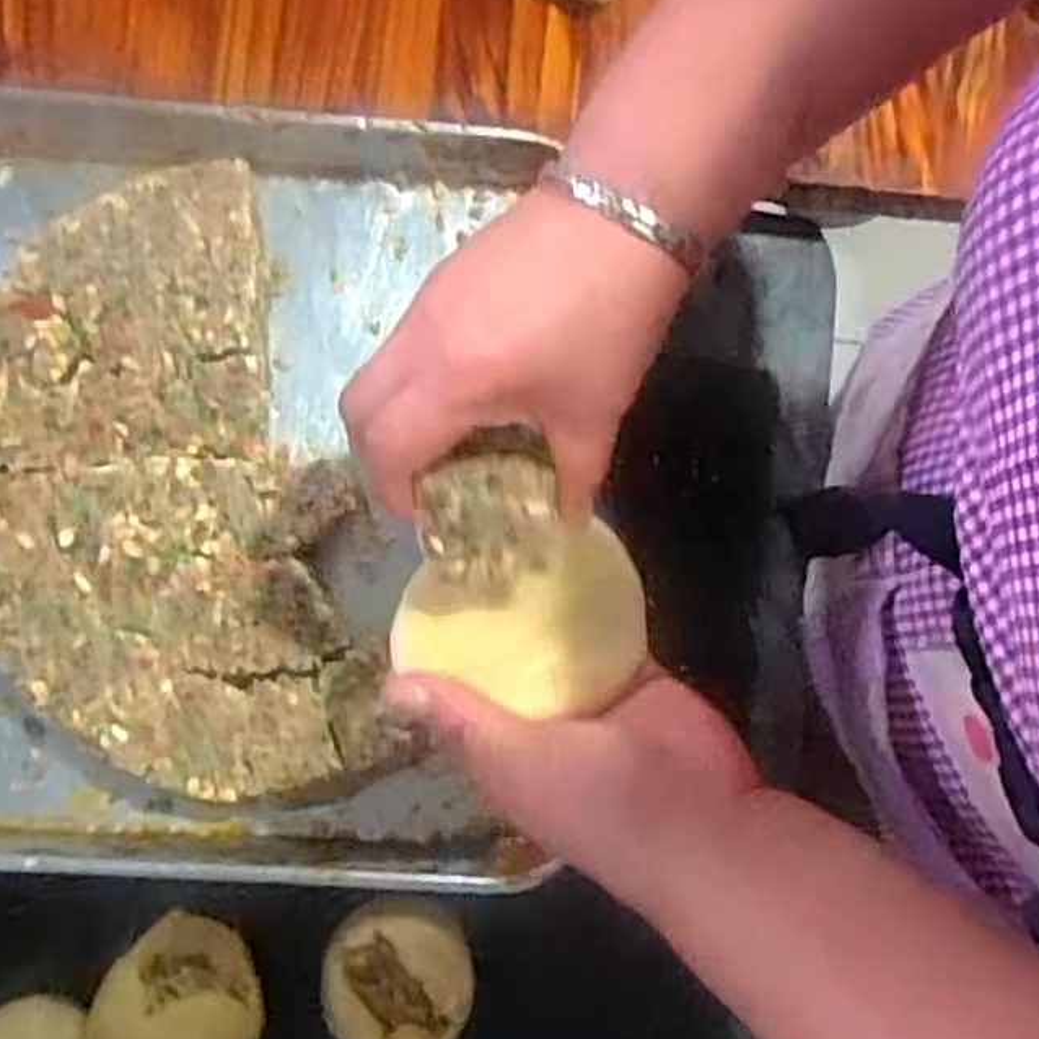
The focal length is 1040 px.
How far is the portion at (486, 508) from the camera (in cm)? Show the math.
Edge pixels: (486, 429), (486, 589)
Physical size ≈ 6.0 cm
Size in the image = 589 - 429 = 160 px
Distance = focal length * physical size / size in the image = 1040 * 6.0 / 160 = 39.0 cm
